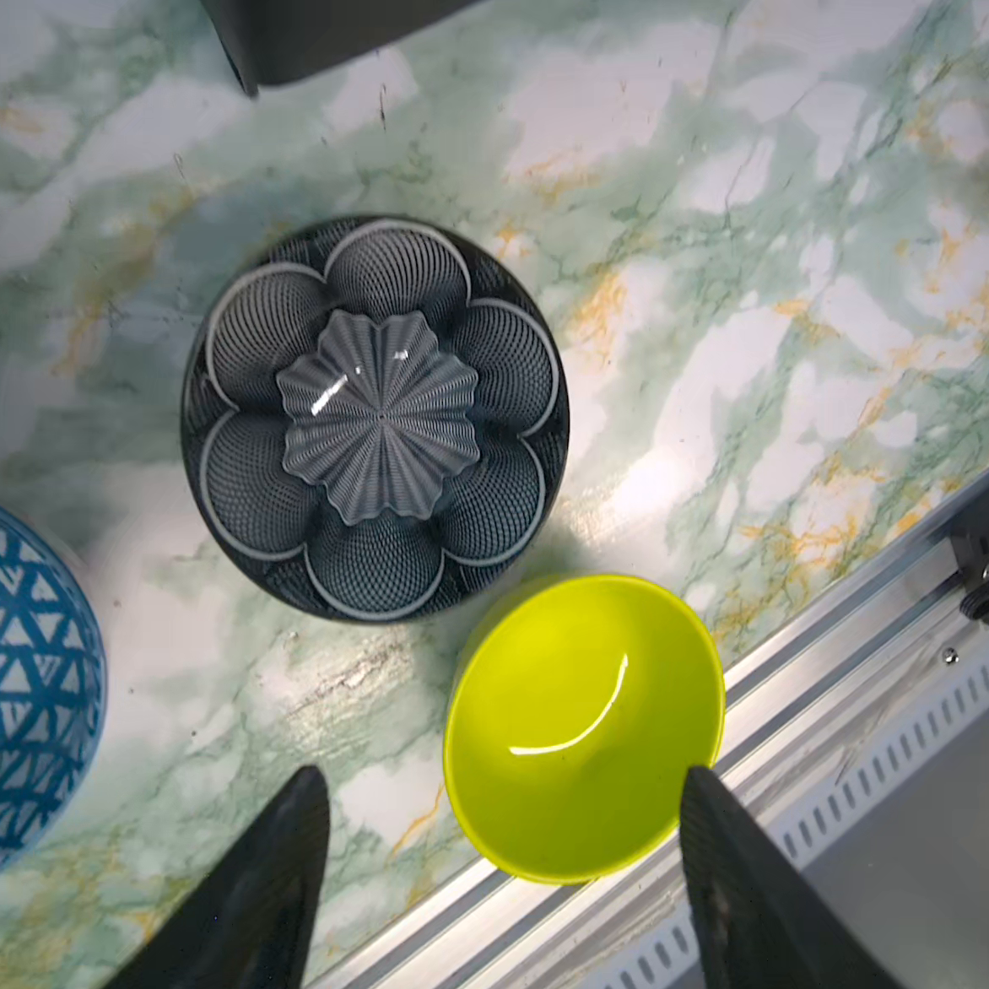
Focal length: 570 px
**By how much should the gripper move forward to bring its tips level with the lime-green bowl @ (x=587, y=708)?**
Roughly 4.9 inches.

**What planar move lines the claw up with the black flower bowl @ (x=374, y=416), no forward motion?**
1.7 inches left, 0.4 inches up.

**How should I move, left or right, to get my gripper in line with the lime-green bowl @ (x=587, y=708)?**
Right.

**Tell me how far into the scene the black flower bowl @ (x=374, y=416) sits, measured from the camera.**
Roughly 8.4 inches.

